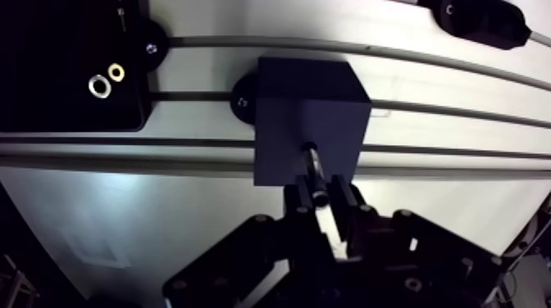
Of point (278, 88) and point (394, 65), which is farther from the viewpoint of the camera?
point (394, 65)

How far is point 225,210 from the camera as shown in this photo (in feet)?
1.12

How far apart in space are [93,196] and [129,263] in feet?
0.47

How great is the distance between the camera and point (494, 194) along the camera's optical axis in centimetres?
33.2

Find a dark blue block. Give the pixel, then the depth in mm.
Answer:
(307, 115), 196 mm

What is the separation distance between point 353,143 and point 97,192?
28.3 centimetres

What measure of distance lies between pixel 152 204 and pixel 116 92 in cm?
13.8

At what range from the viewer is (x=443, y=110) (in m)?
0.28

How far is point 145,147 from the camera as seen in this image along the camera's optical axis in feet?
0.99

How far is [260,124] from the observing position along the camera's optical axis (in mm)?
200

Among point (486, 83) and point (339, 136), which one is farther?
point (486, 83)

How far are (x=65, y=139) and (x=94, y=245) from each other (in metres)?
0.18

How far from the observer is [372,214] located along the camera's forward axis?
13.2 centimetres

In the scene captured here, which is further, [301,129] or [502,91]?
[502,91]

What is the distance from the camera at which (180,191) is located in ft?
1.06

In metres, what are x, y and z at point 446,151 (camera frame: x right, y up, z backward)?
(0.203, 0.007, -0.308)

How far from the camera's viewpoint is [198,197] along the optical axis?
1.078ft

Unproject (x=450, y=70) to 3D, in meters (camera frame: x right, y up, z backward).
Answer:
(0.171, 0.080, -0.243)
